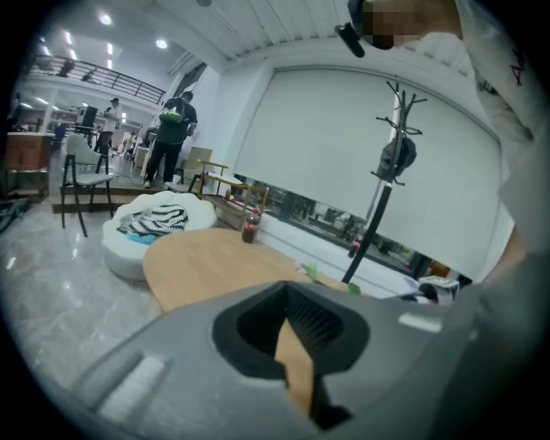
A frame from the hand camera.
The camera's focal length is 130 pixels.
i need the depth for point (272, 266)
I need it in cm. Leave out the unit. 49.0
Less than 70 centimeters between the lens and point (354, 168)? No
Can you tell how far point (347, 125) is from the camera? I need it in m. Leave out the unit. 1.137
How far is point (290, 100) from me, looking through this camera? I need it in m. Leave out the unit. 1.366
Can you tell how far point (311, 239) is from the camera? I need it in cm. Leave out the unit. 128.5
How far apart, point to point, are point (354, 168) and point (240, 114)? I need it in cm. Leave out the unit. 157.3
